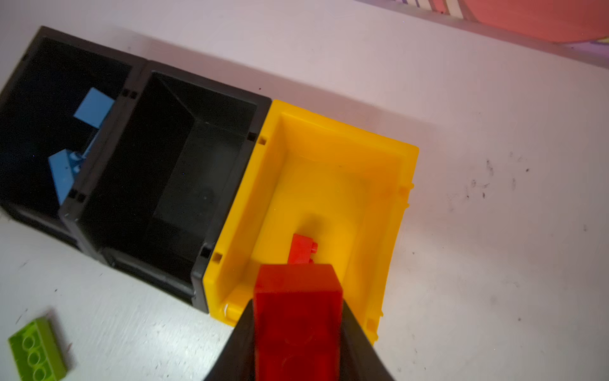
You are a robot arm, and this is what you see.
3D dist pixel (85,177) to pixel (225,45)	21.8 centimetres
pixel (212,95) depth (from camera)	19.0 centimetres
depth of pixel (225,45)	28.5 centimetres
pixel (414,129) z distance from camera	24.7 centimetres
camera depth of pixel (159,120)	21.1 centimetres
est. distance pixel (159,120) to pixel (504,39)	41.7 centimetres
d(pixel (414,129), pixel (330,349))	24.8 centimetres
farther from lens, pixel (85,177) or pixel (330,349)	pixel (85,177)
